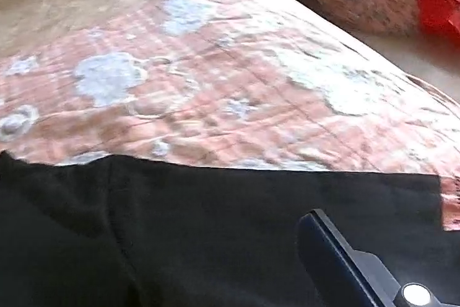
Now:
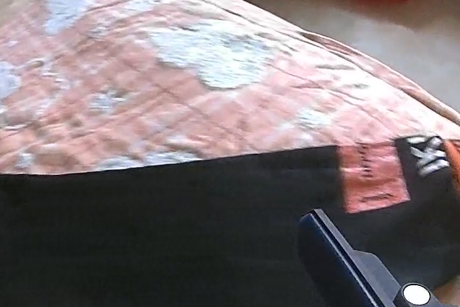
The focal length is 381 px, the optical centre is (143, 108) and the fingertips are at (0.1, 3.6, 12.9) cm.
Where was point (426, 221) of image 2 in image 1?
out of view
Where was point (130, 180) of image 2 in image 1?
[271, 180]
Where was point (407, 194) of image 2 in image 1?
out of view
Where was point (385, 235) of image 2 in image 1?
out of view
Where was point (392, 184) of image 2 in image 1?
out of view
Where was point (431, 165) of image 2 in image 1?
out of view
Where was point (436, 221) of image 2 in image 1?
out of view
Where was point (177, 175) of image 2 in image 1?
[313, 181]
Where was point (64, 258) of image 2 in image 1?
[210, 241]
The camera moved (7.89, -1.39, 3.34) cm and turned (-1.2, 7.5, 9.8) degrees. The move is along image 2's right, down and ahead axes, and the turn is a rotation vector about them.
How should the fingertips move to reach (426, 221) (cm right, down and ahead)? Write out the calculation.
Same point in image 1: out of view, so can't triangulate
Depth ≈ 16.0 cm
Right of the camera ≈ 15.6 cm
Down from the camera ≈ 6.2 cm
From the fingertips = (right, down, depth) − fingertips = (15.6, 6.2, 16.0) − (0.1, 3.6, 12.9) = (15.5, 2.6, 3.1) cm
If I closed now, would that point be between the fingertips? no
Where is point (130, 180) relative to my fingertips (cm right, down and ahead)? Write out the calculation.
Same point in image 1: (271, 180)
Lens distortion: too large to triangulate
Depth ≈ 25.8 cm
Right of the camera = (x − centre x) × depth ÷ focal length = (130 − 143) × 25.8 ÷ 381 = -0.9 cm
Down from the camera = (y − centre y) × depth ÷ focal length = (180 − 108) × 25.8 ÷ 381 = 4.9 cm
From the fingertips = (right, down, depth) − fingertips = (-0.9, 4.9, 25.8) − (0.1, 3.6, 12.9) = (-1.0, 1.3, 12.9) cm
If I closed now, would that point be between the fingertips? no
